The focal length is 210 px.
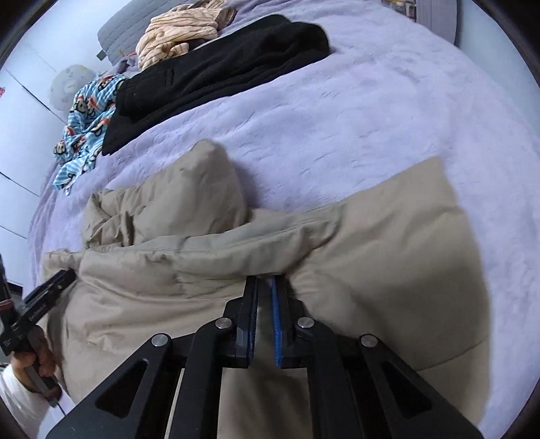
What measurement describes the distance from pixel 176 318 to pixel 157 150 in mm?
244

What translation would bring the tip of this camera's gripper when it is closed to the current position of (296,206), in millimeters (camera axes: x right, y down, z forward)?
(25, -55, 39)

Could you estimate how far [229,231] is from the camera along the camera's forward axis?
119 millimetres

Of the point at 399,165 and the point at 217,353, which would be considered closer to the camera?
the point at 217,353

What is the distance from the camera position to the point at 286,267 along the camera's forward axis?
115 millimetres

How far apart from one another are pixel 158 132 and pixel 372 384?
0.366m

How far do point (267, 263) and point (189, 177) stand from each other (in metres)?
0.073

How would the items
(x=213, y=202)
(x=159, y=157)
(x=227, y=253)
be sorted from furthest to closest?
1. (x=159, y=157)
2. (x=213, y=202)
3. (x=227, y=253)

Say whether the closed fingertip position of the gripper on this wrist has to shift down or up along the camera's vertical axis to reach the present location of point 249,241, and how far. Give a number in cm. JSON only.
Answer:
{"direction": "up", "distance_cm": 3.0}

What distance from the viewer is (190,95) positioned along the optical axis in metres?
0.278

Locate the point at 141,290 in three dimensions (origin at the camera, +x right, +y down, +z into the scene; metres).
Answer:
(-0.083, 0.041, 0.119)

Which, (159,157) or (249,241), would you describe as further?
(159,157)

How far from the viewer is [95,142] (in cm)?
37.8

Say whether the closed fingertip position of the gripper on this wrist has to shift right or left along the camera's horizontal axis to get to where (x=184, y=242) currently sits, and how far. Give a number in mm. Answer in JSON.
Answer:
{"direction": "left", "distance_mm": 48}

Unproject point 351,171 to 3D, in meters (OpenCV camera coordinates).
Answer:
(0.069, -0.046, 0.149)

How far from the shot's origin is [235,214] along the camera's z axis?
0.138 m

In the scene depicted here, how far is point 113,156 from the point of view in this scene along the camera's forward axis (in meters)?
0.296

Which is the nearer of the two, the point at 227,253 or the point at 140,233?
the point at 227,253

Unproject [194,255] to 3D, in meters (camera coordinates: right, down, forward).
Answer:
(-0.038, 0.014, 0.109)

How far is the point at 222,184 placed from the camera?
0.136 m

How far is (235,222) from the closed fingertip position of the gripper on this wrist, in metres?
0.046

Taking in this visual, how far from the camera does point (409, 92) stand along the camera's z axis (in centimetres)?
15.8

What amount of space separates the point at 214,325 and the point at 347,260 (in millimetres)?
79

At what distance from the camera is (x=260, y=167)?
194 millimetres

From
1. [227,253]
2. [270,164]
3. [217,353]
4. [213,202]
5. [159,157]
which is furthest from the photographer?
[159,157]

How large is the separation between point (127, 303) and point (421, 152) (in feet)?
0.872

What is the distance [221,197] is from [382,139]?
147mm
